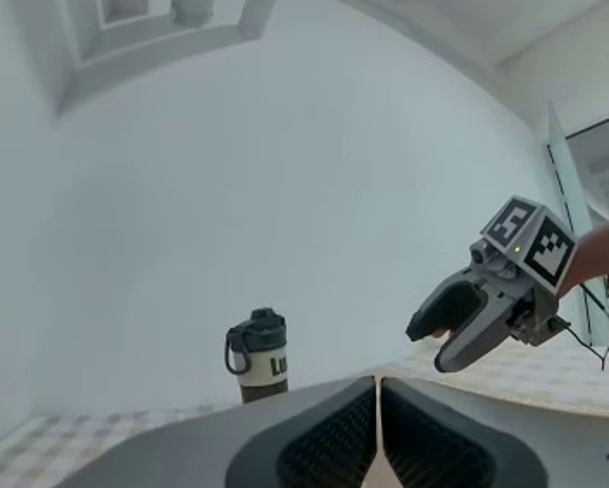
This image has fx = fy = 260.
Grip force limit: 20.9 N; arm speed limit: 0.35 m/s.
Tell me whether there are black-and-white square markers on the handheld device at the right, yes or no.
Yes, the device at the right has black-and-white square markers on it.
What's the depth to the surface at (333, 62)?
~91.8 centimeters.
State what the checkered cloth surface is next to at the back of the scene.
The checkered surface is next to a plain white wall.
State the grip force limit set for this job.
The grip force limit is 20.9 N.
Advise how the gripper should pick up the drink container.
Close the jaws around the sides of its body, keeping it upright and clear of the loop on its lid.
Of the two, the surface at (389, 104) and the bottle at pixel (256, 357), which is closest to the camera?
The bottle at pixel (256, 357).
